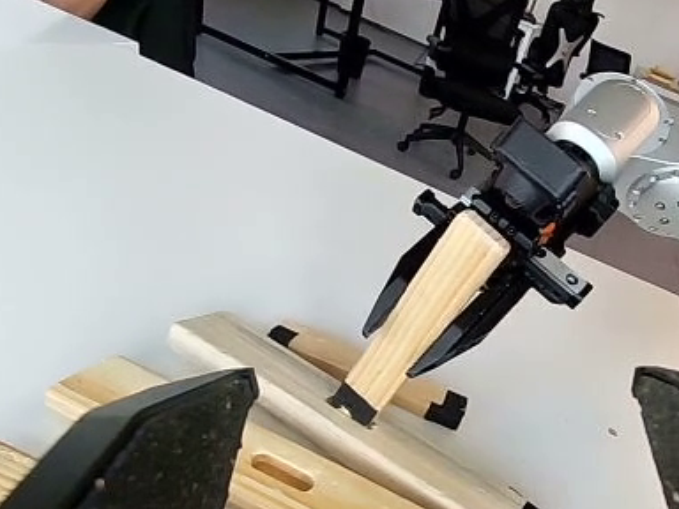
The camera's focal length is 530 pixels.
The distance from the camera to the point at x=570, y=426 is 33.6 cm.
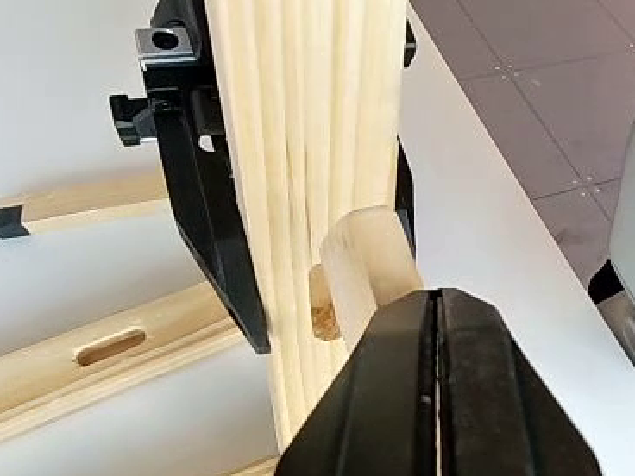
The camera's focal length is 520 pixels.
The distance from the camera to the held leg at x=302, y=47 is 11.2 cm.
